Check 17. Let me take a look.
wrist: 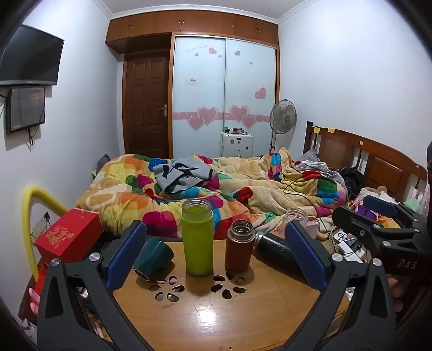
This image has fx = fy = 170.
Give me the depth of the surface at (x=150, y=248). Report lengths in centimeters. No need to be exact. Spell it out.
thirty-one centimetres
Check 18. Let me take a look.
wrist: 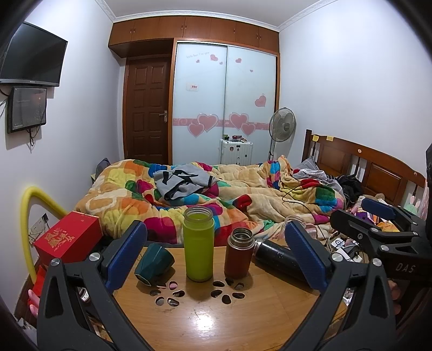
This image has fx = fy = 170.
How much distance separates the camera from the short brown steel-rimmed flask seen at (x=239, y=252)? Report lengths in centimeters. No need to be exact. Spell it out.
thirty centimetres
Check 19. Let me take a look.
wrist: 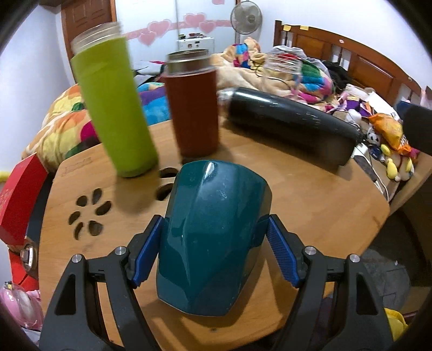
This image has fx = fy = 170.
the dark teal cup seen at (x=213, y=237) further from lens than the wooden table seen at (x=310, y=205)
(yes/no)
no
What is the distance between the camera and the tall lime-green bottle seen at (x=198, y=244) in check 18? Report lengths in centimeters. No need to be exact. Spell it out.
twenty-nine centimetres
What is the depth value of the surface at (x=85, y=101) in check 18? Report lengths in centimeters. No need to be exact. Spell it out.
one hundred thirty-one centimetres
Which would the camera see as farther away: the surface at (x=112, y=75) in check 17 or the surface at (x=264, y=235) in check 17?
the surface at (x=112, y=75) in check 17
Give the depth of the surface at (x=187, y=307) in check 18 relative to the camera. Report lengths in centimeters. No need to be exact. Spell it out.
twenty-five centimetres
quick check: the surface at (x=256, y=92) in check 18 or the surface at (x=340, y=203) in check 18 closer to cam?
the surface at (x=340, y=203) in check 18
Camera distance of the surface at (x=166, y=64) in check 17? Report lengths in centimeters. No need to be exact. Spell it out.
two hundred nineteen centimetres
